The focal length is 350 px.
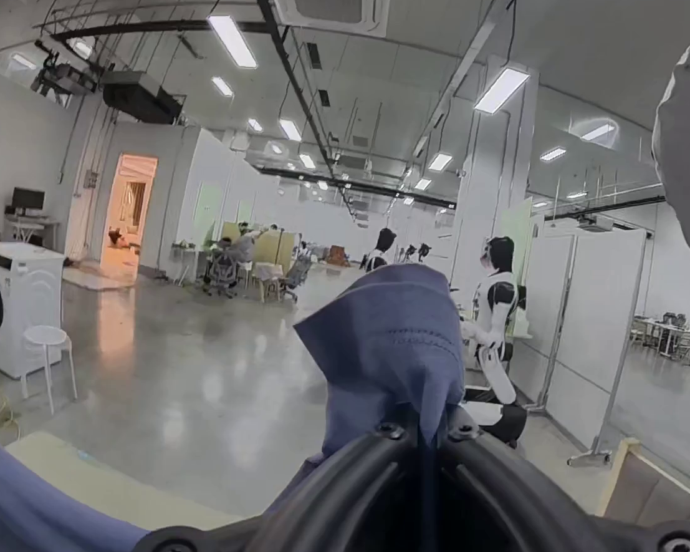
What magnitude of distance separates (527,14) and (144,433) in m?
6.505

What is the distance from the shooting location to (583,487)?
173.0cm

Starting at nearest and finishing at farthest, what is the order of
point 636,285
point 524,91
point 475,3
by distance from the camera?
point 636,285, point 475,3, point 524,91

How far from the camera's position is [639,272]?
186.5 centimetres

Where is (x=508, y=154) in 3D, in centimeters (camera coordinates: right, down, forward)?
(286.8, -220.7, 564.1)

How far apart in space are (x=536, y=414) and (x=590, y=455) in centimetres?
93.8

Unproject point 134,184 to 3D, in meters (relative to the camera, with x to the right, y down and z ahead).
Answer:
(-5.037, -2.021, 7.399)

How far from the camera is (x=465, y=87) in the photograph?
19.952ft

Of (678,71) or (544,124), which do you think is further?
(544,124)

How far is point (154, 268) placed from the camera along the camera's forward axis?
6909 mm

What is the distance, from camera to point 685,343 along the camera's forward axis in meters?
6.190

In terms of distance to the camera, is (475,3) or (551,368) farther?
(475,3)

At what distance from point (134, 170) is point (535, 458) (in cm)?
871.1

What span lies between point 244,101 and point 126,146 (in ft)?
10.032

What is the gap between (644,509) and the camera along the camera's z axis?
0.595 metres

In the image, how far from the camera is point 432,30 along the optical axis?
504.8 centimetres

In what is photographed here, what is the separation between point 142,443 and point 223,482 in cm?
63.4

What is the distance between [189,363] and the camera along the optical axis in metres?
3.411

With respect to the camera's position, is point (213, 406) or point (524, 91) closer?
point (213, 406)

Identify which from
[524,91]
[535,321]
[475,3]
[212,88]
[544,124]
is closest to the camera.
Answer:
[535,321]

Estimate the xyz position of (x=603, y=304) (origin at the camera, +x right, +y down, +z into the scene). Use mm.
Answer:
(1991, 245, 2251)

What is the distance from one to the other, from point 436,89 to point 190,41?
5.754m

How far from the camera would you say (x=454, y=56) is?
18.798ft
